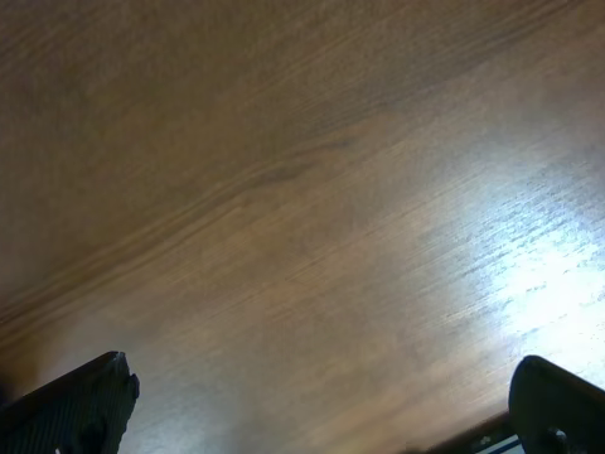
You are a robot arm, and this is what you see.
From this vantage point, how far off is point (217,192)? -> Looks like 339 mm.
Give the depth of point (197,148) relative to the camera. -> Looks like 330 mm.
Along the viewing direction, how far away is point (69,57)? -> Estimated at 313 mm.
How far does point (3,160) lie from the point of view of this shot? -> Around 336 mm.
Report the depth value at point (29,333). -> That's 378 mm.
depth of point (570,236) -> 344 mm, roughly.
